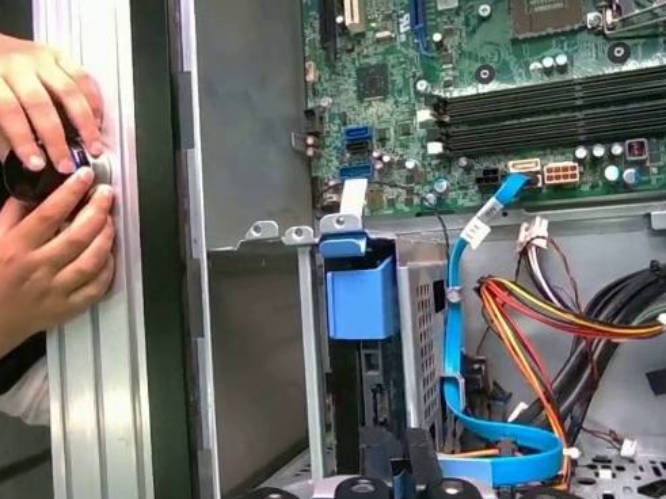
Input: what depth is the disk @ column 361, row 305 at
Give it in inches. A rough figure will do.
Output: Approx. 8 inches
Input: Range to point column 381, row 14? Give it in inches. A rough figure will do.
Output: Approx. 14 inches
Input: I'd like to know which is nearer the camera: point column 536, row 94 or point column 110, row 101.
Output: Point column 536, row 94
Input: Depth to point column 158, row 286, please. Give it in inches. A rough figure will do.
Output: Approx. 9 inches
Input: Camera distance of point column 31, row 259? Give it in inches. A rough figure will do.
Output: Approx. 17 inches
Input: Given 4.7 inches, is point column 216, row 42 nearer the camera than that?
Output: No
